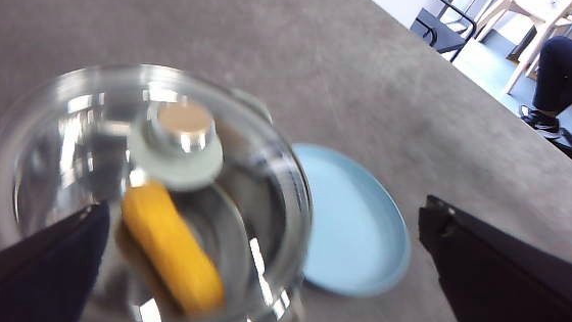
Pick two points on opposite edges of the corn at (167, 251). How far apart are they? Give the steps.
Actual size ≈ 3.5 cm
Edges: (152, 261), (192, 236)
Size in the image = √((192 − 152)² + (261 − 236)²) = 47 px
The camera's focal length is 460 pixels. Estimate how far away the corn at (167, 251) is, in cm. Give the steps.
Depth = focal length × actual size ÷ size in the image = 460 × 3.5 ÷ 47 = 34.3 cm
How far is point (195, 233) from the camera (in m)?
0.454
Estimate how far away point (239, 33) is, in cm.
81.2
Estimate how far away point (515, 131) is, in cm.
88.8
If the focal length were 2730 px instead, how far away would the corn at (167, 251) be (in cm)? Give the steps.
Depth = focal length × actual size ÷ size in the image = 2730 × 3.5 ÷ 47 = 203.3 cm
